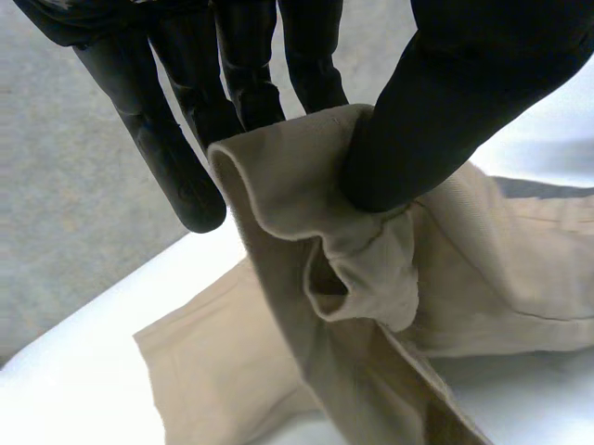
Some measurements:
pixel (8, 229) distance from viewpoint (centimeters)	63
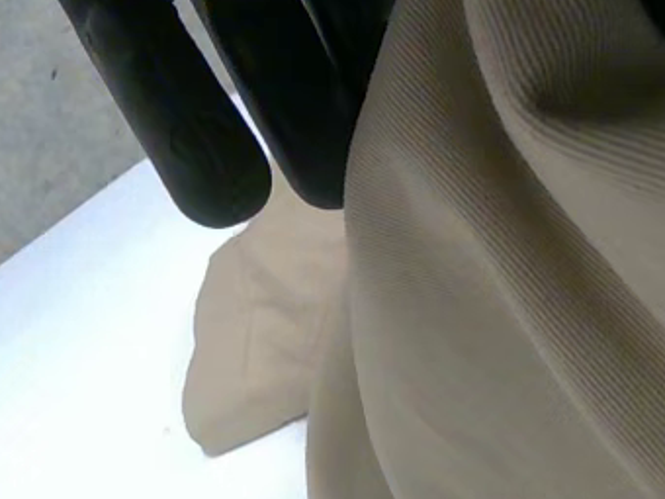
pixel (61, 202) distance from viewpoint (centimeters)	68
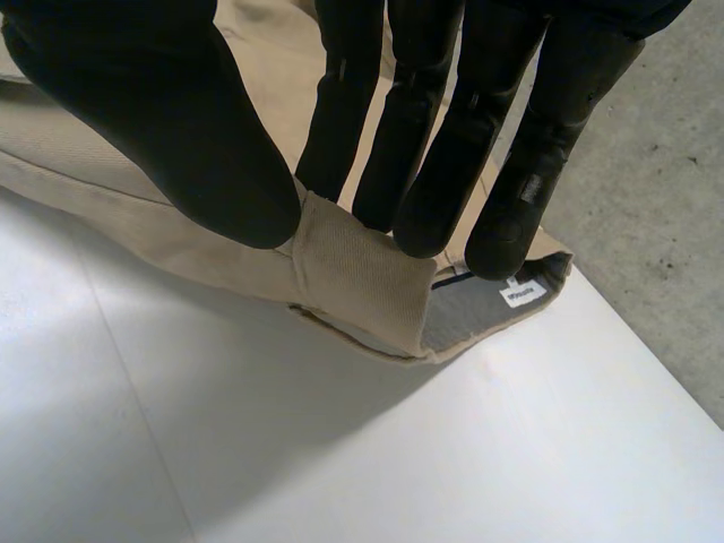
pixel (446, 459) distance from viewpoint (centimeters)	21
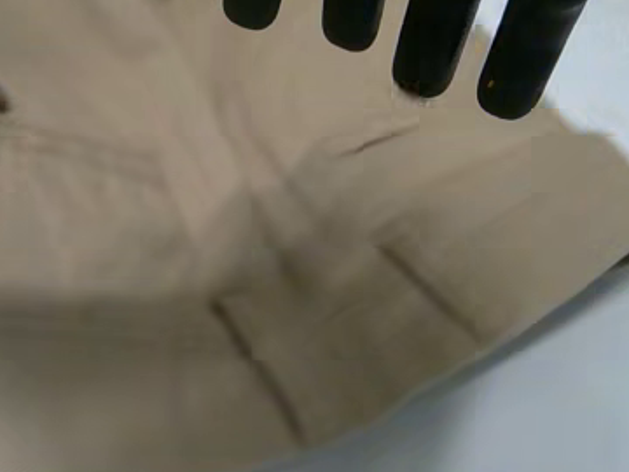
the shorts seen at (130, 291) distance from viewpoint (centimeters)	22
